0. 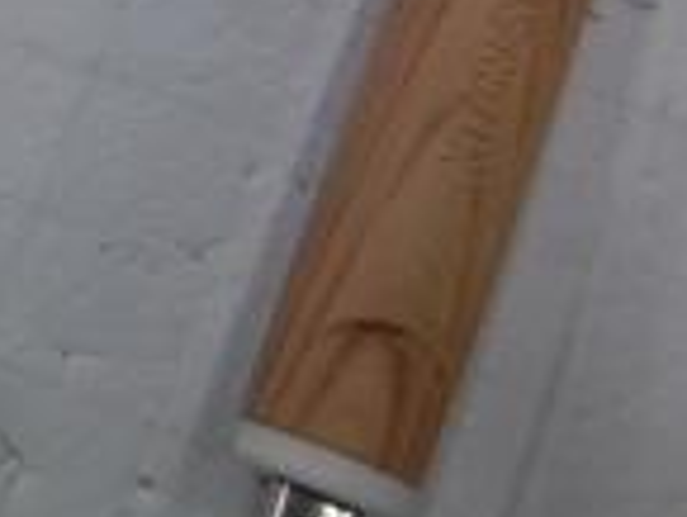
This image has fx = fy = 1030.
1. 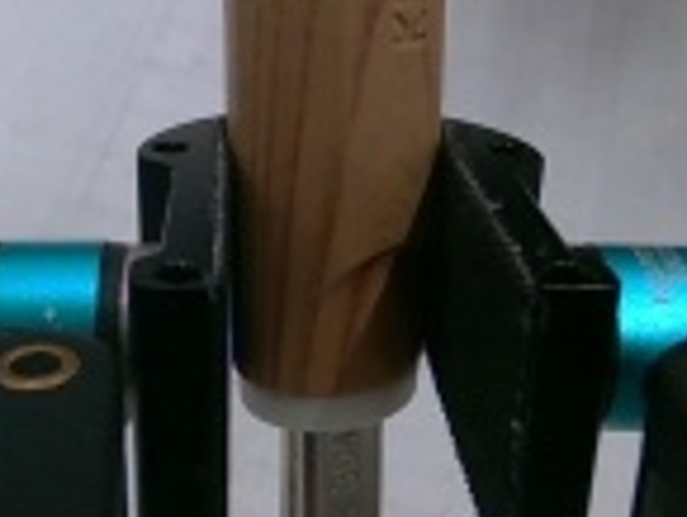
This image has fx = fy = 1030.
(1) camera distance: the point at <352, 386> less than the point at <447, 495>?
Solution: Yep
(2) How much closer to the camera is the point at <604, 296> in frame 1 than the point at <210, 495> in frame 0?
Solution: 48 mm
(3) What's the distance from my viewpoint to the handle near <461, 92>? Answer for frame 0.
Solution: 113 mm
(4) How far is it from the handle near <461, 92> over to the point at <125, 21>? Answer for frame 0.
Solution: 48 mm
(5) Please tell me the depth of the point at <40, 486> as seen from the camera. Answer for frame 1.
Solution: 59 mm
